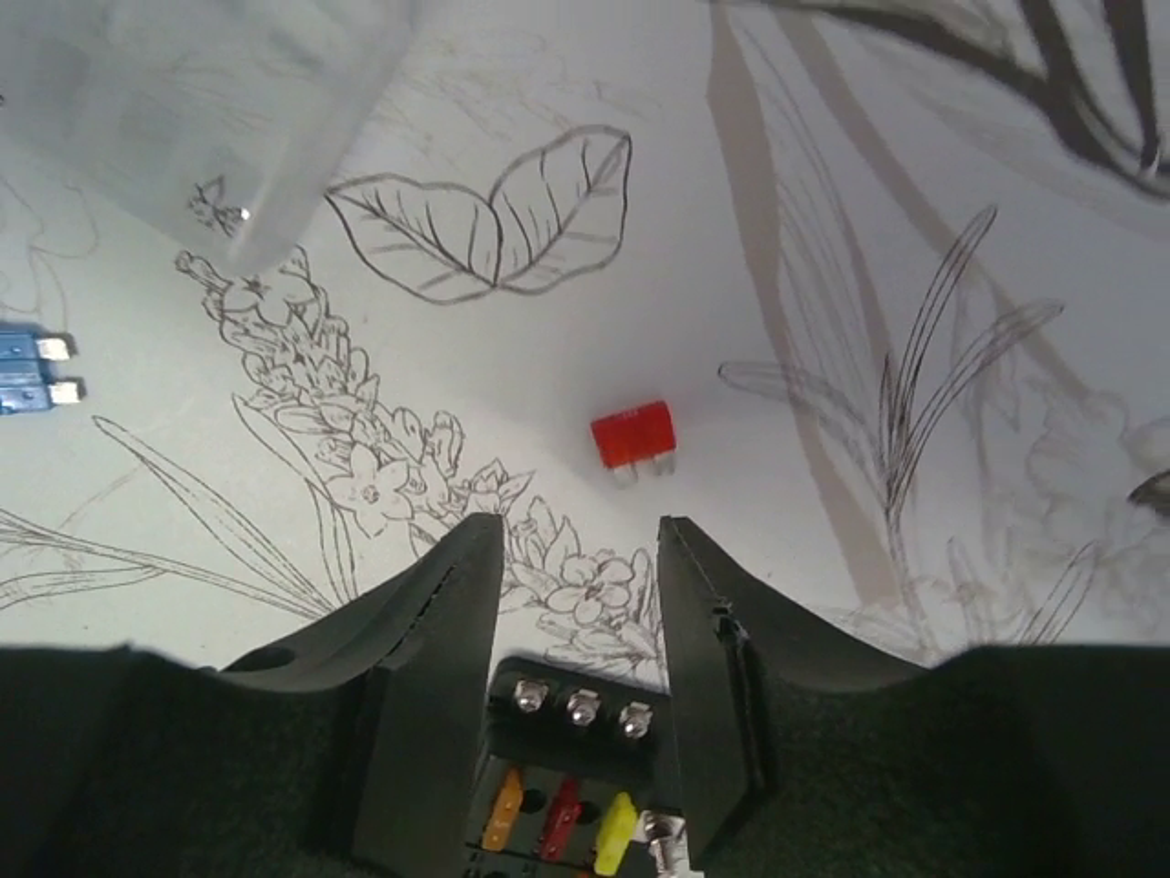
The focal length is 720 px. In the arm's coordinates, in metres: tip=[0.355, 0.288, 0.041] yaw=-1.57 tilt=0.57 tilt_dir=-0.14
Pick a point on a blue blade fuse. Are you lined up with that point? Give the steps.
Blue blade fuse: pixel (30, 388)
Going straight down, the gripper lands at: (557, 477)
Error right in the picture: about -0.118 m
Error up in the picture: about 0.025 m
Picture right, in the arm's axes = (cos(yaw), sin(yaw)) = (cos(-1.57), sin(-1.57)) = (0.001, -1.000)
Picture up, in the arm's axes = (-sin(yaw), cos(yaw)) = (1.000, 0.001)
Move = error right * picture right + error up * picture up = -0.118 * (0.001, -1.000) + 0.025 * (1.000, 0.001) = (0.025, 0.118) m
Goal = tip + move = (0.355, 0.288) + (0.025, 0.118) = (0.380, 0.406) m
Distance to move = sqrt(0.025^2 + 0.118^2) = 0.121 m
Lined up (within 0.02 m)? 0.121 >= 0.02, so no
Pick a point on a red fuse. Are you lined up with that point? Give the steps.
Red fuse: pixel (631, 438)
Going straight down, the gripper lands at: (557, 477)
Error right in the picture: about 0.017 m
Error up in the picture: about 0.011 m
Picture right, in the arm's axes = (cos(yaw), sin(yaw)) = (cos(-1.57), sin(-1.57)) = (0.001, -1.000)
Picture up, in the arm's axes = (-sin(yaw), cos(yaw)) = (1.000, 0.001)
Move = error right * picture right + error up * picture up = 0.017 * (0.001, -1.000) + 0.011 * (1.000, 0.001) = (0.011, -0.017) m
Goal = tip + move = (0.355, 0.288) + (0.011, -0.017) = (0.366, 0.271) m
Distance to move = sqrt(0.011^2 + (-0.017)^2) = 0.02025 m
Lined up (within 0.02 m)? 0.02025 >= 0.02, so no
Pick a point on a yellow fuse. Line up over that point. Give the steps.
Yellow fuse: pixel (618, 824)
Going straight down, the gripper lands at: (557, 477)
Error right in the picture: about 0.013 m
Error up in the picture: about -0.086 m
Picture right, in the arm's axes = (cos(yaw), sin(yaw)) = (cos(-1.57), sin(-1.57)) = (0.001, -1.000)
Picture up, in the arm's axes = (-sin(yaw), cos(yaw)) = (1.000, 0.001)
Move = error right * picture right + error up * picture up = 0.013 * (0.001, -1.000) + (-0.086) * (1.000, 0.001) = (-0.086, -0.013) m
Goal = tip + move = (0.355, 0.288) + (-0.086, -0.013) = (0.269, 0.275) m
Distance to move = sqrt((-0.086)^2 + (-0.013)^2) = 0.087 m
Lined up to begin with (within 0.02 m)? 0.087 >= 0.02, so no
